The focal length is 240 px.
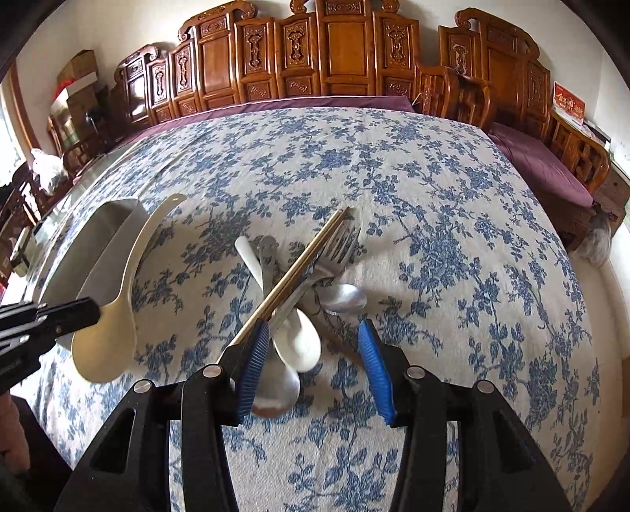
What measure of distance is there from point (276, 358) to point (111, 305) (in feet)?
0.430

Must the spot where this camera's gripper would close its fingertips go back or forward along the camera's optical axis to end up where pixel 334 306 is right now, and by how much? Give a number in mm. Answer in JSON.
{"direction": "forward", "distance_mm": 65}

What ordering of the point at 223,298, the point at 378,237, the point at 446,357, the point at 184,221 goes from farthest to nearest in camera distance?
1. the point at 184,221
2. the point at 378,237
3. the point at 223,298
4. the point at 446,357

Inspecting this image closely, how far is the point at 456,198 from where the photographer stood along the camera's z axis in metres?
0.271

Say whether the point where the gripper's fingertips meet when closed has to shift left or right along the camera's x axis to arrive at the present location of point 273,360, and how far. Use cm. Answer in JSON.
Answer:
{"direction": "left", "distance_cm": 3.1}

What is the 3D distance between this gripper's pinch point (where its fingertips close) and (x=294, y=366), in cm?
4.3

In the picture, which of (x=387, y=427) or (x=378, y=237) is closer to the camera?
(x=387, y=427)

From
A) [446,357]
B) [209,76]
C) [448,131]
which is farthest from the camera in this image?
[209,76]

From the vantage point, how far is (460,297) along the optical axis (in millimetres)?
189

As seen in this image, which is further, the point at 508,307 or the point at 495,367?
the point at 508,307

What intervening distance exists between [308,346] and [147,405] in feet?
0.400

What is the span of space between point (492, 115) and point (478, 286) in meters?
0.625

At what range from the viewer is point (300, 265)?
0.214 m

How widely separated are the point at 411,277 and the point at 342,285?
0.064 metres

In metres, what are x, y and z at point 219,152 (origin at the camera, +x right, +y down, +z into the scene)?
(-0.179, -0.217, 0.403)

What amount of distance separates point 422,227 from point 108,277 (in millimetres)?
354

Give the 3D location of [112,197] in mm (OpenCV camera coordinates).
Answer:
(-444, -152, 381)

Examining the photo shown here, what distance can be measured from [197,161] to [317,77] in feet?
3.036

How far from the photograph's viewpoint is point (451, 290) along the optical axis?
0.194 meters

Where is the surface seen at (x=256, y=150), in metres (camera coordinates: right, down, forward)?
(-0.100, -0.204, 0.385)

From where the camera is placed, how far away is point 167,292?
219 millimetres

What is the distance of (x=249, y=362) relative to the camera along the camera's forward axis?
0.083m

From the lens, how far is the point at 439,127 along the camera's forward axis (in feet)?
1.394

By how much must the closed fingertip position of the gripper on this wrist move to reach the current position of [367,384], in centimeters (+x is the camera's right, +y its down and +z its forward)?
(3.8, 4.9, 2.7)

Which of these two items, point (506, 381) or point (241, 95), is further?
point (241, 95)

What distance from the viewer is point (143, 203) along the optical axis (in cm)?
33.4

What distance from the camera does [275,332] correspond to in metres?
0.179
